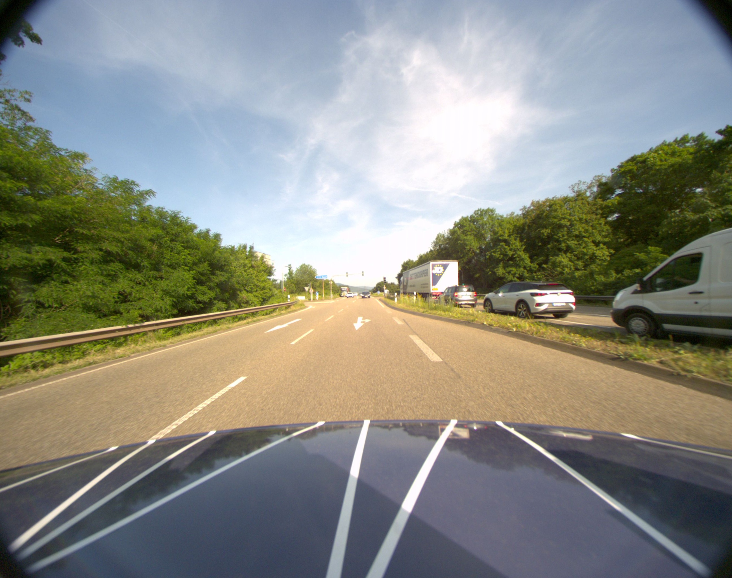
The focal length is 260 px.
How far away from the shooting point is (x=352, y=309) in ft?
74.9

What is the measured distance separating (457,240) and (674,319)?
150 feet

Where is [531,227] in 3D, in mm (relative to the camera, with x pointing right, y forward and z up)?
(23999, 37685, 9379)

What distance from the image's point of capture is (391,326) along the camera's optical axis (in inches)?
443

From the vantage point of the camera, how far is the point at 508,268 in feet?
119

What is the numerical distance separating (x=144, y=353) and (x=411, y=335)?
26.8 ft

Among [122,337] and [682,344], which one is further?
[122,337]

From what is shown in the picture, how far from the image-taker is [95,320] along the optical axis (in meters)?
10.1

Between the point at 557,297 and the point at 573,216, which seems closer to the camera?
the point at 557,297

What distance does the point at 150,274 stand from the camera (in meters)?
12.3

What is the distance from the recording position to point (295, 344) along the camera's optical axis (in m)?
8.41

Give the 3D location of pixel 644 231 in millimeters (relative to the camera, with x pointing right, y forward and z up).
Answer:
(34551, 32040, 7566)

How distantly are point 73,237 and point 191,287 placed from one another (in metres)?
4.63

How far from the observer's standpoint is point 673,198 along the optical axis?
29.1 m

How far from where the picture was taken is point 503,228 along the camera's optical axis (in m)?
42.3

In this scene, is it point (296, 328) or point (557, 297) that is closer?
point (557, 297)

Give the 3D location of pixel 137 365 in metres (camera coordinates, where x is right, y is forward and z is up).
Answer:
(-5.74, 6.41, -1.84)

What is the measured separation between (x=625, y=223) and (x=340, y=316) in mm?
45339

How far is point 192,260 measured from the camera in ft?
44.6

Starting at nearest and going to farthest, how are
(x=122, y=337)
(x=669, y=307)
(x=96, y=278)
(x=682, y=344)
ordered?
(x=669, y=307)
(x=682, y=344)
(x=122, y=337)
(x=96, y=278)

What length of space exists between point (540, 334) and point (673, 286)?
9.31ft

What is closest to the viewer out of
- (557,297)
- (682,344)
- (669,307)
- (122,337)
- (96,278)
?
(669,307)

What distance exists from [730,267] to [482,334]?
535 centimetres
